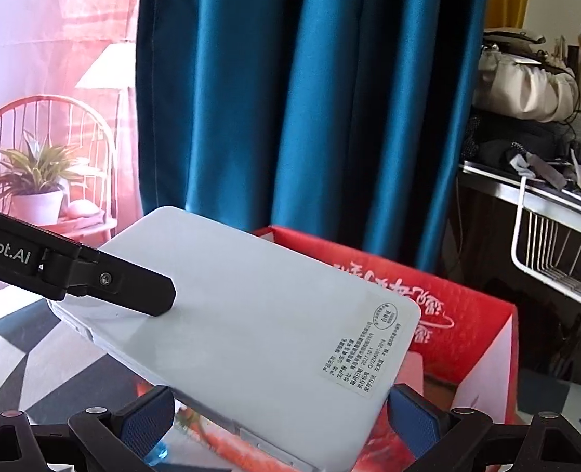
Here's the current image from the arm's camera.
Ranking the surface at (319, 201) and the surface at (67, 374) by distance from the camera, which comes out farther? the surface at (319, 201)
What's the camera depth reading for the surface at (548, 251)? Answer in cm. About 54.8 centimetres.
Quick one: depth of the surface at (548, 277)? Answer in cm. The depth is 43.7 centimetres.
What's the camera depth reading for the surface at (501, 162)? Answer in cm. About 47.0 centimetres from the camera.
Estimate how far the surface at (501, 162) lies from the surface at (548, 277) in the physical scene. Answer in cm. They're about 16.7 centimetres apart.
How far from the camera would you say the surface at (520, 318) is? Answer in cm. It's 75.6 centimetres away.
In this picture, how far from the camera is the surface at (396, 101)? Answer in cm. It's roughly 48.7 centimetres from the lens.
